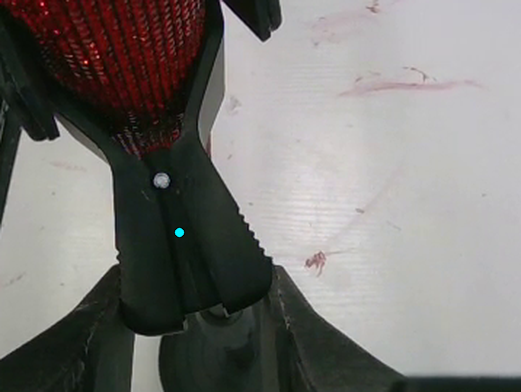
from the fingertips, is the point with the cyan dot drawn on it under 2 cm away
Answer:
nope
